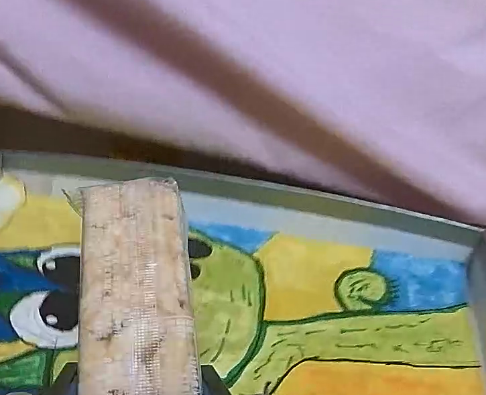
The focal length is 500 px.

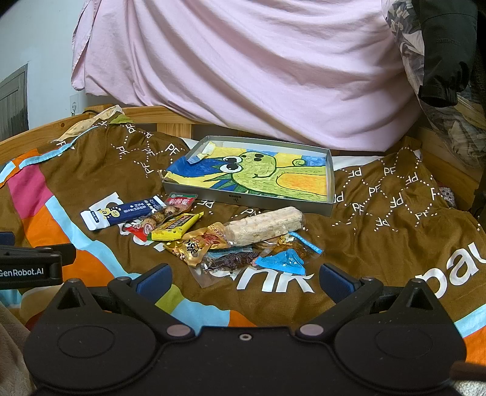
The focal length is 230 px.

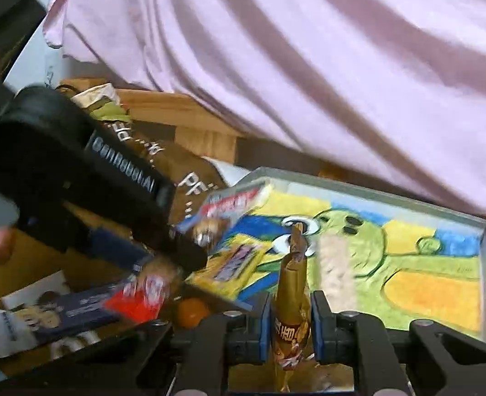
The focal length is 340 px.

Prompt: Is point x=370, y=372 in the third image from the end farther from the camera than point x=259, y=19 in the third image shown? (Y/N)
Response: N

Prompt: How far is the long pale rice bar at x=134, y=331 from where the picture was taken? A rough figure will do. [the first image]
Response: ~13 centimeters

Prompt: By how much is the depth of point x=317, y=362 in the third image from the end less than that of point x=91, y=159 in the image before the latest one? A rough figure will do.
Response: 18 centimeters

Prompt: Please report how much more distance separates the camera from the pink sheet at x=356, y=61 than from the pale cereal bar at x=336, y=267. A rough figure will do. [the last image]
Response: ~12 centimeters

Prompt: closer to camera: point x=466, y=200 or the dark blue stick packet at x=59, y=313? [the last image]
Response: the dark blue stick packet at x=59, y=313

